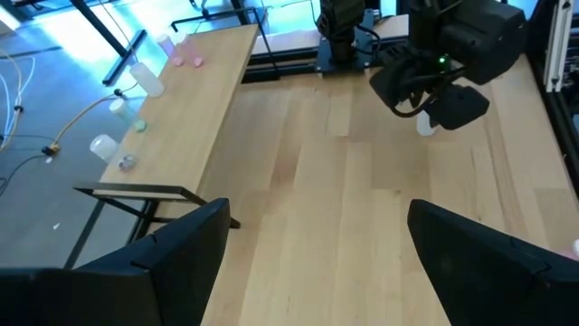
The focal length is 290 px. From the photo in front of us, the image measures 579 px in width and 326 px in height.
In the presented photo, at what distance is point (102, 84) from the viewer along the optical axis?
2636 millimetres

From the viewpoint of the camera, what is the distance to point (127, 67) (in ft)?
8.847

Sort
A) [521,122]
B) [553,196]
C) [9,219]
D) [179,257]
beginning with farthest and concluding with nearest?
[9,219], [521,122], [553,196], [179,257]

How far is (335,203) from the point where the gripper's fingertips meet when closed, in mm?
403

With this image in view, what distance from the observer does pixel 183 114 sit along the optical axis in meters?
0.513

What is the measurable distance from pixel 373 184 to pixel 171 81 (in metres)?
0.434

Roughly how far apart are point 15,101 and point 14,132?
53.6cm

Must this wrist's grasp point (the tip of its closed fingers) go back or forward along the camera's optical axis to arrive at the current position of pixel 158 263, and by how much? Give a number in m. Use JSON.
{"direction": "back", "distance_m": 0.046}

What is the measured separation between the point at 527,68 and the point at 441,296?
0.647 metres

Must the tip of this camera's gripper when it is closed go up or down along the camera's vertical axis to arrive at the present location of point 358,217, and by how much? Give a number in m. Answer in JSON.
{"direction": "down", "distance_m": 0.066}

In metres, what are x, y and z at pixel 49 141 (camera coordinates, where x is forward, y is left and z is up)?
(2.382, 2.001, 0.197)

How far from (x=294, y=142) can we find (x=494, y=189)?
0.352 m

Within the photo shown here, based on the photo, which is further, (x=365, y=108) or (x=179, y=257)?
(x=365, y=108)

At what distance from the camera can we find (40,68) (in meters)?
3.156

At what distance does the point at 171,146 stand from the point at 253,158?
0.175 m

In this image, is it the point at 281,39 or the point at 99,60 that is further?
the point at 99,60

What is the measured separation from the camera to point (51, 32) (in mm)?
3608

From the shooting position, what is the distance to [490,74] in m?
0.316

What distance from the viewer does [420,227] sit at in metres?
0.096

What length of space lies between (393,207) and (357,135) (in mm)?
162

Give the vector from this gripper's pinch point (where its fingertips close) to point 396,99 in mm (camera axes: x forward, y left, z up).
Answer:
(290, -133, 110)

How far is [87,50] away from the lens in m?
3.099

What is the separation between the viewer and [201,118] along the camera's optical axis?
19.49 inches

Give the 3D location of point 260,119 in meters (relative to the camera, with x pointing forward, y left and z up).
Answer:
(0.663, 0.073, 0.105)

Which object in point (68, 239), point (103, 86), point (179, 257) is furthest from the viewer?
point (103, 86)

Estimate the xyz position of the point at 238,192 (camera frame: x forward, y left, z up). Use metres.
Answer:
(0.572, 0.105, -0.052)
